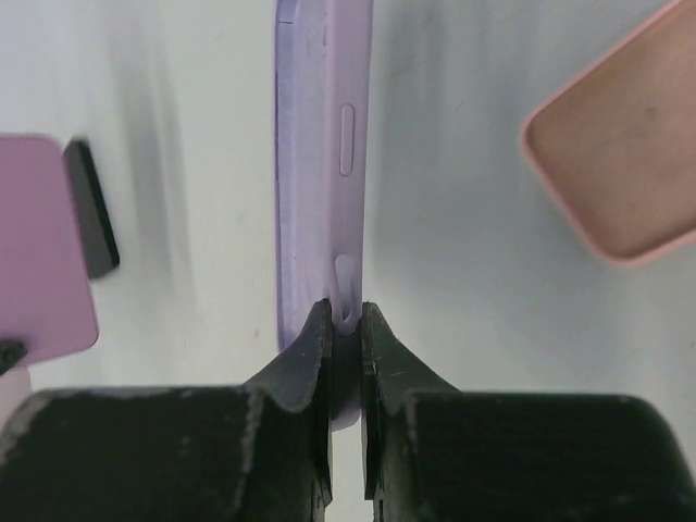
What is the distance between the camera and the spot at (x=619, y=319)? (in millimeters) The spot at (x=619, y=319) sits about 177 millimeters away.
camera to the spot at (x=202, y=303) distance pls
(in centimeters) Roughly 35.7 centimeters.
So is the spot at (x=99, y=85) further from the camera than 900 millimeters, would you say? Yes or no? no
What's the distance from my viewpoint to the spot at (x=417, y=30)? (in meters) Close to 0.215 meters.
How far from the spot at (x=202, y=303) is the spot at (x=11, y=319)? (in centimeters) Somewhere around 12.8 centimeters.
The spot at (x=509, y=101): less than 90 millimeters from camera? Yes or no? no
